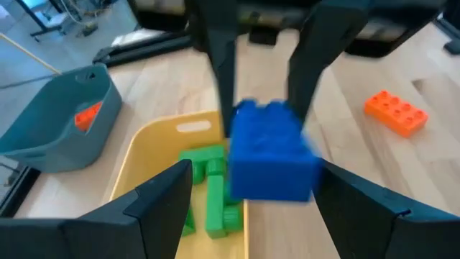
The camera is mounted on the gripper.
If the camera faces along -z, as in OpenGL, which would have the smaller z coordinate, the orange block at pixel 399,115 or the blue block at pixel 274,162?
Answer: The orange block
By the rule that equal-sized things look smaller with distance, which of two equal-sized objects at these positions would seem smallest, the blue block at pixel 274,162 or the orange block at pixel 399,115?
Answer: The orange block
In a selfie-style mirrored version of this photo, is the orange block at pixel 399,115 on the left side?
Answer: Yes
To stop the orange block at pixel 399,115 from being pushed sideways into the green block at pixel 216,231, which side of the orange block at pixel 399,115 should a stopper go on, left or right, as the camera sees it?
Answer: Left
